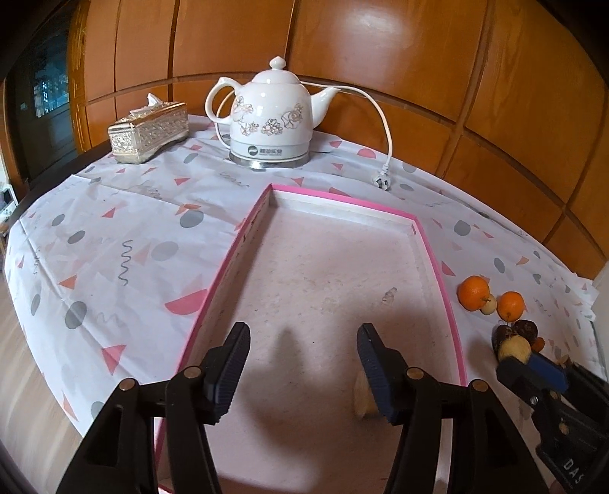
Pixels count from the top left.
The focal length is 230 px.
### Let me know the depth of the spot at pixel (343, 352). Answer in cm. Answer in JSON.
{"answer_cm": 16.4}

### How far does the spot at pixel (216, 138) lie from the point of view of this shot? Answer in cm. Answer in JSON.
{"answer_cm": 44.7}

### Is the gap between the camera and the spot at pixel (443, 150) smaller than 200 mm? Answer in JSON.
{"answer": false}

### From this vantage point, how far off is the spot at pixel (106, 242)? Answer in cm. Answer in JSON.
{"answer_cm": 20.7}

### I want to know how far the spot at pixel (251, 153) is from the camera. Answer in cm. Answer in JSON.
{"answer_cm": 35.1}

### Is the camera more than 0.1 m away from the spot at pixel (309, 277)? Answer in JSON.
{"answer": true}

